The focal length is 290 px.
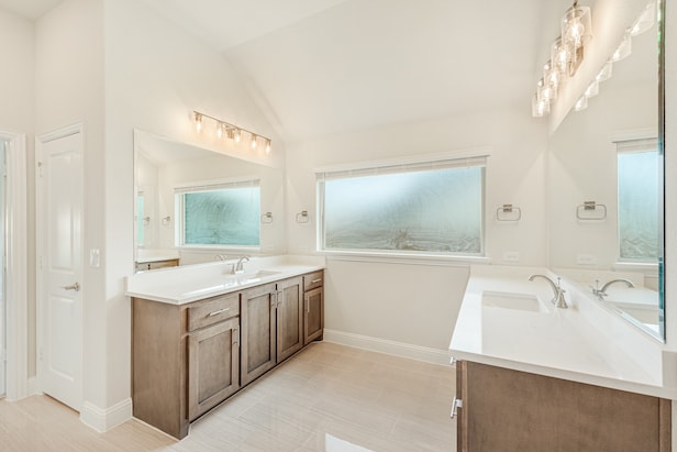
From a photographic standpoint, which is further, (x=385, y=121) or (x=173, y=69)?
(x=385, y=121)

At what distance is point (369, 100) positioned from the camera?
9.76 ft

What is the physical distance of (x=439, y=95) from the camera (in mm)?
2733

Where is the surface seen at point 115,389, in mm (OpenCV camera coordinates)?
(-1545, 1139, 2007)

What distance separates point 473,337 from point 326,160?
2.69m

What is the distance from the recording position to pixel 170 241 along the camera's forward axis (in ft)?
8.32

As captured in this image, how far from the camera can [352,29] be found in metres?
2.43

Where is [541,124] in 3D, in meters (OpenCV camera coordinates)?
(1.80, -0.90, 2.50)

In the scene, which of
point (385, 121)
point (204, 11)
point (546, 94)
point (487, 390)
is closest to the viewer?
point (487, 390)

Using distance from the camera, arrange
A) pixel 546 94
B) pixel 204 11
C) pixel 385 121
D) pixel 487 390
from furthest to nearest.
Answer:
pixel 385 121, pixel 204 11, pixel 546 94, pixel 487 390

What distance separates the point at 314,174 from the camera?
356 centimetres

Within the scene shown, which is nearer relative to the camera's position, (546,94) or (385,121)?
(546,94)

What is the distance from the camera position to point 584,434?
96 centimetres

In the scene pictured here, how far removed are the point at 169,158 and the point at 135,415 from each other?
1980mm

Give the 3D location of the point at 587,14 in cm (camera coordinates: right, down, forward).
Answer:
(127, -108, 144)

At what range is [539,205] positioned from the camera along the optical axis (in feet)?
8.24

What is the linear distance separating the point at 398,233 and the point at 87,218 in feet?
8.98

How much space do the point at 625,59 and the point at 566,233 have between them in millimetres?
1184

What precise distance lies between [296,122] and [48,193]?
235cm

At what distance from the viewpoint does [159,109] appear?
2342 mm

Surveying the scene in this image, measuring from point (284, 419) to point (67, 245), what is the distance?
2.09m

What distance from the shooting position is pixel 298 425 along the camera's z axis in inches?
78.6

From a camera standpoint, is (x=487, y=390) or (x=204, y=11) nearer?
(x=487, y=390)
